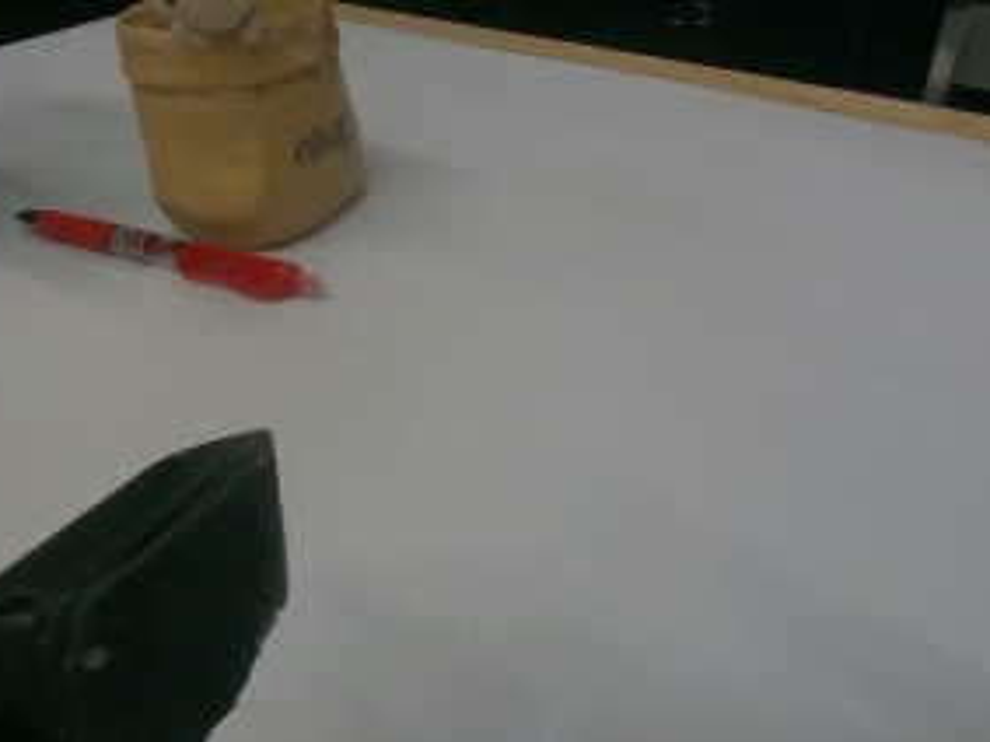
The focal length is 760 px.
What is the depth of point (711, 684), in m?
0.157
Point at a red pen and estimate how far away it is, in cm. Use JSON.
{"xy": [264, 278], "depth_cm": 26.5}
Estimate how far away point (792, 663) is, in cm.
16.1
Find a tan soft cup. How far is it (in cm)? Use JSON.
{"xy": [250, 131], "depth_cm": 26.9}
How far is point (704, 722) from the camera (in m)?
0.151
